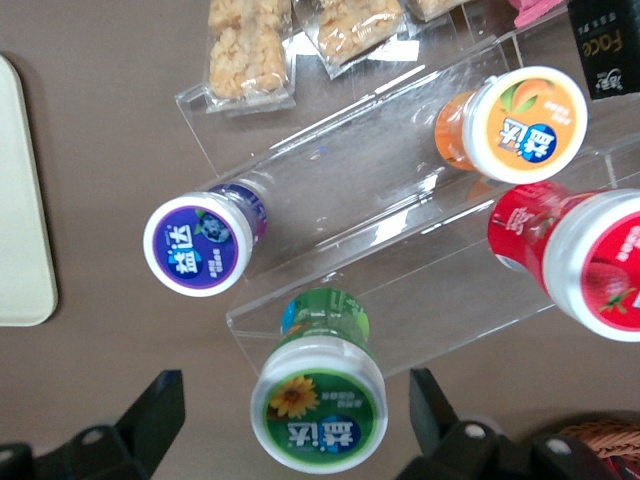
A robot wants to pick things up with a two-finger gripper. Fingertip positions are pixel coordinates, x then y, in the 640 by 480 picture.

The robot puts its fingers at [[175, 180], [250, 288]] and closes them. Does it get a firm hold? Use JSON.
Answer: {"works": true}

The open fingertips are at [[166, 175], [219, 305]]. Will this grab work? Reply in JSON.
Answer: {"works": true}

